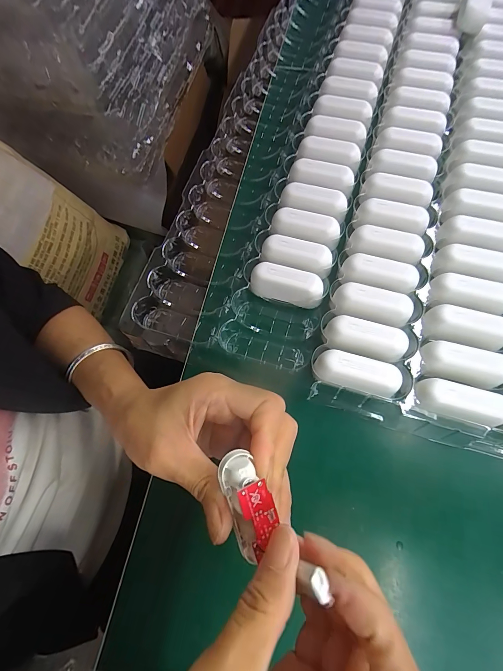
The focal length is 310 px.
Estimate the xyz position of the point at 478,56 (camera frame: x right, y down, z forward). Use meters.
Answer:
(0.241, -0.295, 0.326)

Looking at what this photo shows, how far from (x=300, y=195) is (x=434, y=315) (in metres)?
0.157

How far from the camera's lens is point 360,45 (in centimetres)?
33.8

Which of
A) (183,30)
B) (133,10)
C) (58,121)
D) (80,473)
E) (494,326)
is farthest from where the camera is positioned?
(183,30)

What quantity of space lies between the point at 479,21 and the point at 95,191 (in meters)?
0.870

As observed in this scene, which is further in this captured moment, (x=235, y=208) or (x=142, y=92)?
(x=142, y=92)

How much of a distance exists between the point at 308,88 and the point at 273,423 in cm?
37.2

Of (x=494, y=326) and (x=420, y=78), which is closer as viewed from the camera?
(x=494, y=326)

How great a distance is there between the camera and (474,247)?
25.1cm

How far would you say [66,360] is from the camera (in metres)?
0.276

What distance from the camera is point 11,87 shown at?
24.19 inches

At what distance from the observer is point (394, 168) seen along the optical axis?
0.286 metres

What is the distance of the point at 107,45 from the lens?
55.6 centimetres

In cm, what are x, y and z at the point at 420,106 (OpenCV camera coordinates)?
(16.9, -22.7, 30.7)

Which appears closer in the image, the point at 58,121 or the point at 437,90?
the point at 437,90

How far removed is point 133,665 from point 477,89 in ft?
1.858

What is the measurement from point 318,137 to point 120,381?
290 millimetres

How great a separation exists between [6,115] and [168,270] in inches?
31.34

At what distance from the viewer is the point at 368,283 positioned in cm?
25.3

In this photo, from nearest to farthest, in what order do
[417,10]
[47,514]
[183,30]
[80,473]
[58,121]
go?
[47,514], [80,473], [417,10], [58,121], [183,30]

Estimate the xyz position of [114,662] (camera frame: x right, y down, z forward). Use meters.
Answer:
(-0.089, 0.214, 0.204)

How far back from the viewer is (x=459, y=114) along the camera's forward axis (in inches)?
12.16

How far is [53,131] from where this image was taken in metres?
0.743
